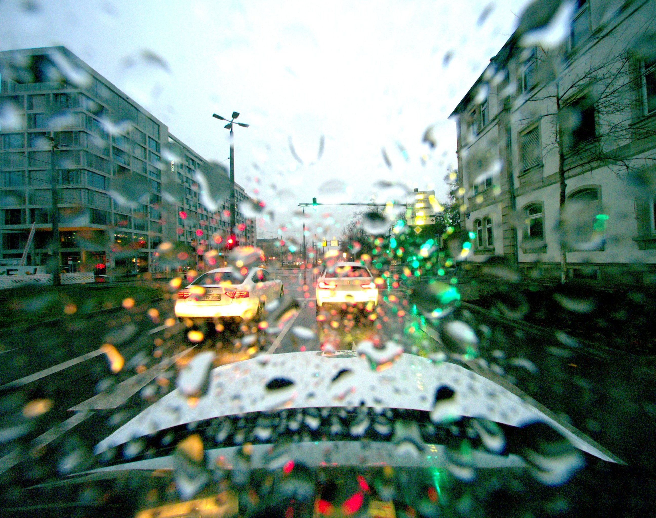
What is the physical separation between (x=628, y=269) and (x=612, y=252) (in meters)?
0.75

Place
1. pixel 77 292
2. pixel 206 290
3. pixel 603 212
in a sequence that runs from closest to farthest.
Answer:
1. pixel 206 290
2. pixel 603 212
3. pixel 77 292

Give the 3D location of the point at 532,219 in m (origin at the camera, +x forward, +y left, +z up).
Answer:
(12.52, -10.18, 1.91)

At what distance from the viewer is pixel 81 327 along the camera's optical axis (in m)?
5.82

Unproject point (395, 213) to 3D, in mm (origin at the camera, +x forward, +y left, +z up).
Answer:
(16557, -4237, 2927)

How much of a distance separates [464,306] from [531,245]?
7388mm

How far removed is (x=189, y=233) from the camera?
214ft

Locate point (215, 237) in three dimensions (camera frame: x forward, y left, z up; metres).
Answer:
(79.87, 38.03, 6.47)

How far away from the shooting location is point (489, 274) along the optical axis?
15.2m

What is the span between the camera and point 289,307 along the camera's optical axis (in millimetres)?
7776

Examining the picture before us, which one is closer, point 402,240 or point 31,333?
point 31,333

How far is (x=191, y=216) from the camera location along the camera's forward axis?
2612 inches

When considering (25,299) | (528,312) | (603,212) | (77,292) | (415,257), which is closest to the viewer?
(528,312)

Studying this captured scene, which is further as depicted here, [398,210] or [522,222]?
[398,210]

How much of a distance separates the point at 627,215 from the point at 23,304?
75.1 feet

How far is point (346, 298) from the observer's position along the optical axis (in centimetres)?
646

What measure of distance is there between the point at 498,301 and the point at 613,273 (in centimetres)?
533

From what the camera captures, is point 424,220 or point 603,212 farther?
point 424,220

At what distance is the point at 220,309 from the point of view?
5.18m

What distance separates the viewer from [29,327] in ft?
18.6

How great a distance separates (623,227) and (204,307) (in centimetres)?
1294

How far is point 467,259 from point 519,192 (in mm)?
6162

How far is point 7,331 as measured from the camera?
5316 mm
